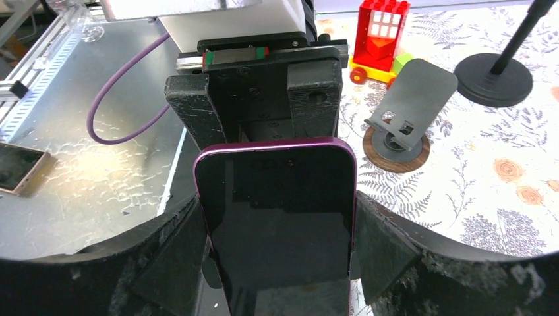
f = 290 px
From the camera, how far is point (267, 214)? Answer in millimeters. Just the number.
129
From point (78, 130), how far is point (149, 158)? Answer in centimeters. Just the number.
17.6
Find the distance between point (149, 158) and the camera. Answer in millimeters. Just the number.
457
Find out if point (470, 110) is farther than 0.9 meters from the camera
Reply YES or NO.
NO
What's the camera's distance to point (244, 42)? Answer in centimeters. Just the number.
12.5
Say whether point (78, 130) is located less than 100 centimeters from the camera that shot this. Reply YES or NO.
YES
